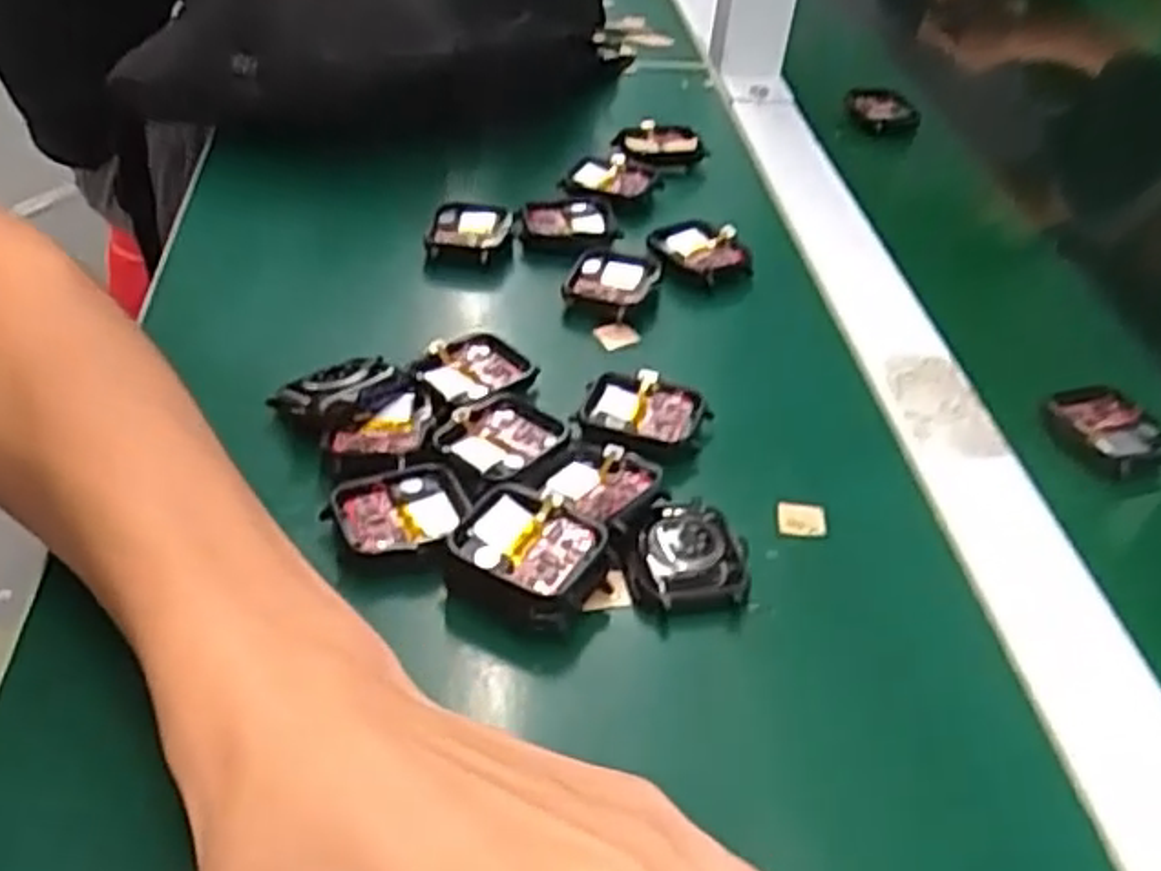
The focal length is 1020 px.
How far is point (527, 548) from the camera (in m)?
0.310
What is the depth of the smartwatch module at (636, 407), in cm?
38.1
